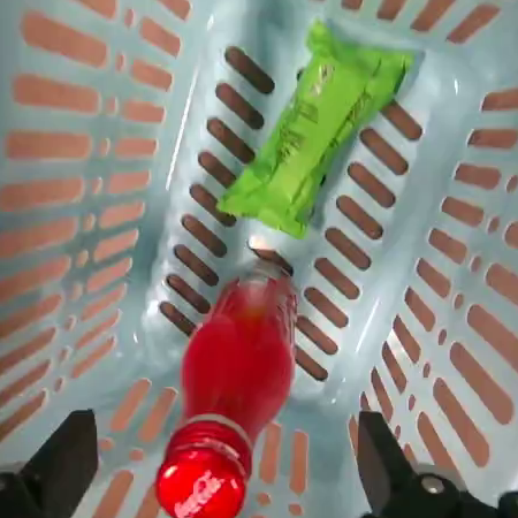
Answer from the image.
**State the up/down offset of the red cola bottle from the gripper's pointing line in the tool frame. I need it in centimeters. Use a full sentence.**
Aligning the fingers with the red cola bottle, as seen in the wrist camera, takes a vertical move of 0.4cm up.

**What three-part shift, in the hand's frame, reaches the green snack? I need it in centimeters. Use a full sentence.**
Getting the fingertips onto the green snack requires moving 3.9cm to the right, 11.5cm up and 9.3cm forward.

**how far in front of the tool tip is the red cola bottle, along the approach
I need it in centimeters. Use a full sentence.**
Depth-wise, along the approach, the red cola bottle lies in front of the fingers by 1.7cm.

